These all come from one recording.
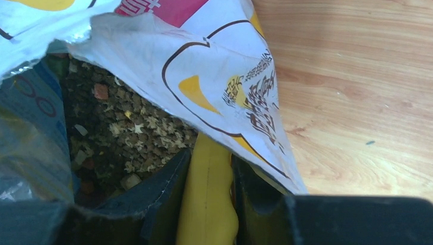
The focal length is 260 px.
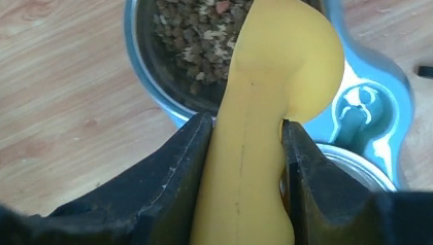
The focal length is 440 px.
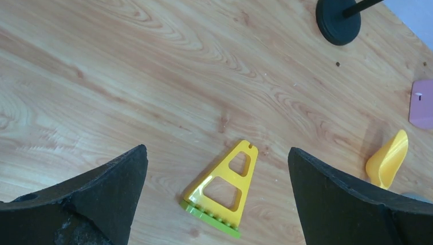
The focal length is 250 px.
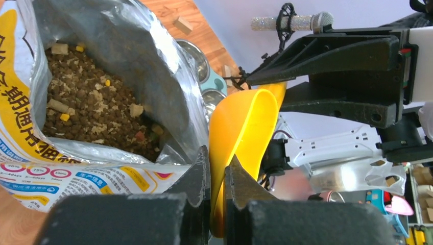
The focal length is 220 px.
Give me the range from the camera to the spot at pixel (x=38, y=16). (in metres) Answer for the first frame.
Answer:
0.086 metres or so.
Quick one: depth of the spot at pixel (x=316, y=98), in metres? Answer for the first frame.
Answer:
The depth is 0.287 metres.
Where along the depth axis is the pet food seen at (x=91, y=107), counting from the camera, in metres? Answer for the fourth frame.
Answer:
It's roughly 0.278 metres from the lens.
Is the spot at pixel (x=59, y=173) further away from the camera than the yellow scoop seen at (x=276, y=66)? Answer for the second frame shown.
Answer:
Yes
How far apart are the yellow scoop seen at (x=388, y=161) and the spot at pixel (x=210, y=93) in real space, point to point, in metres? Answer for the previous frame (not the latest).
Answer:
Roughly 0.381 metres.
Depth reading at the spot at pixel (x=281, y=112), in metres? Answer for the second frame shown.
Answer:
I'd estimate 0.142 metres.
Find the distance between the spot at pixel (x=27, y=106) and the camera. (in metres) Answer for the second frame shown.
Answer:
0.365 metres.
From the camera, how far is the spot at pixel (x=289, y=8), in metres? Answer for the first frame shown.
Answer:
About 0.282 metres.
